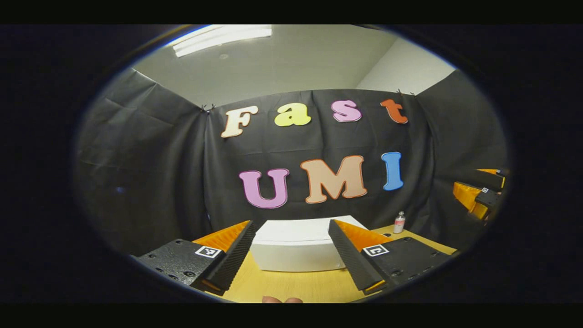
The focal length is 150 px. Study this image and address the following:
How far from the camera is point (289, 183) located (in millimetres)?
724

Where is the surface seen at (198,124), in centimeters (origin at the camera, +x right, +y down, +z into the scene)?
(-64.0, -34.3, 80.4)

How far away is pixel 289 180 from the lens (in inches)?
28.54

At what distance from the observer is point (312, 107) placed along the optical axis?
75.5 cm

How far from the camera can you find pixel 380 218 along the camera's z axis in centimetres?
62.6

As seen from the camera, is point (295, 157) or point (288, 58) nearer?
point (295, 157)

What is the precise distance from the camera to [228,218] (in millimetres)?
728

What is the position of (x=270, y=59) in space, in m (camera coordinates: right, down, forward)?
(-0.233, -1.373, 1.159)

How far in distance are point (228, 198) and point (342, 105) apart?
883mm

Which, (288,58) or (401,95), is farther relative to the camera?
(288,58)

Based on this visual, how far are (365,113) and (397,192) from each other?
1.803ft

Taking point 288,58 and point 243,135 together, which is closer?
point 243,135

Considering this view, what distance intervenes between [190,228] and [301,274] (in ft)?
2.38

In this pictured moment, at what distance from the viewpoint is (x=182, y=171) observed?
0.68 meters

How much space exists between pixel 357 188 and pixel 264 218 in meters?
0.52

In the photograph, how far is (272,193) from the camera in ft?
2.38

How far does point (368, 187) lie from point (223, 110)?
993 millimetres

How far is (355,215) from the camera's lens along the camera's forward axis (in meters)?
0.68

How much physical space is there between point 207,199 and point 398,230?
3.494ft

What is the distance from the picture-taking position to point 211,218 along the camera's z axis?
0.74m

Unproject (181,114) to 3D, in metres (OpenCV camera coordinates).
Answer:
(-0.715, -0.404, 0.680)
